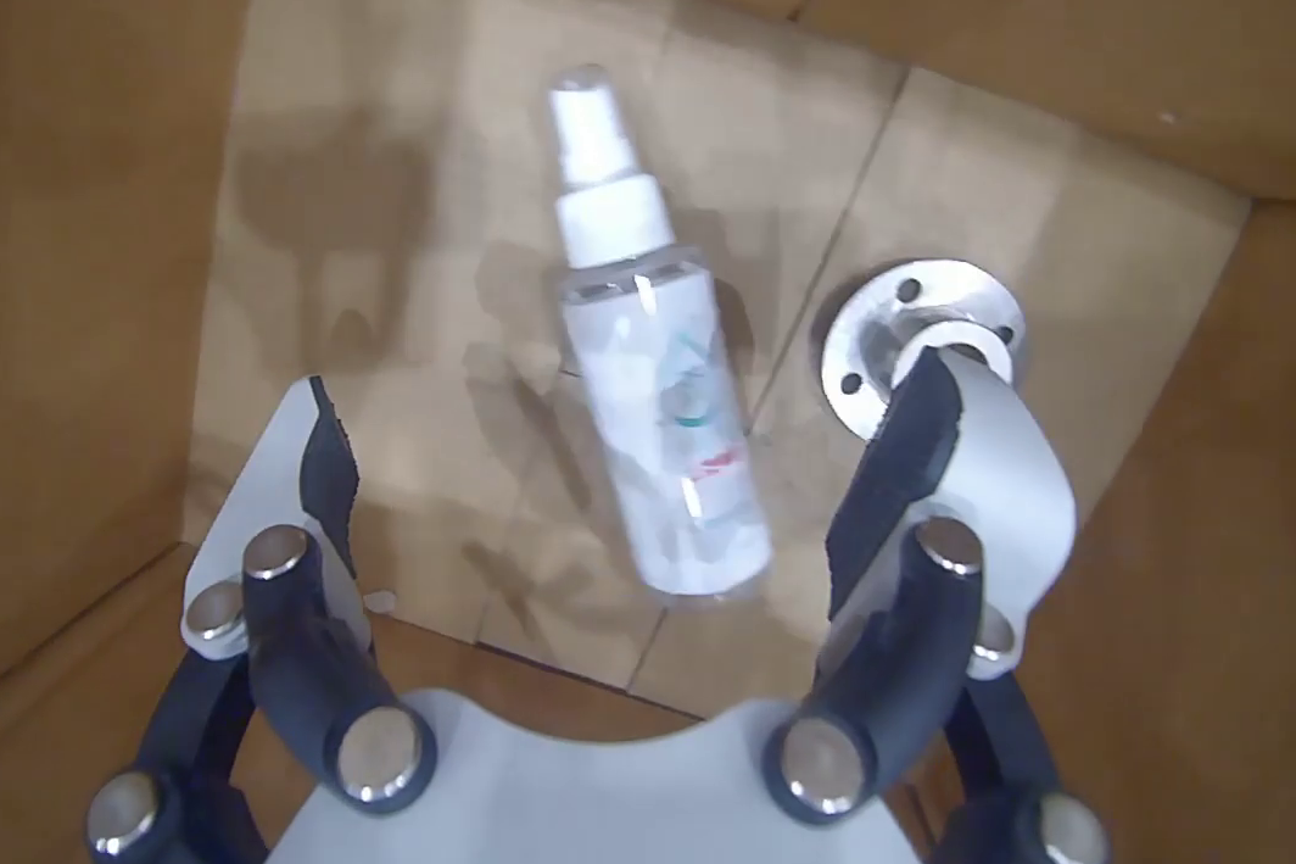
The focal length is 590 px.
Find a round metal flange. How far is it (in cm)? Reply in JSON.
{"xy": [861, 345], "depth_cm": 16.4}
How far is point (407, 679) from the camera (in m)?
0.192
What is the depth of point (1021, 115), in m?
0.149
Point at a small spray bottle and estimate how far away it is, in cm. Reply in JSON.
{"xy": [654, 396], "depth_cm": 14.3}
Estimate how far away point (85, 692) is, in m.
0.156
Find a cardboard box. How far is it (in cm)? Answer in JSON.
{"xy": [38, 161], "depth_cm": 12.0}
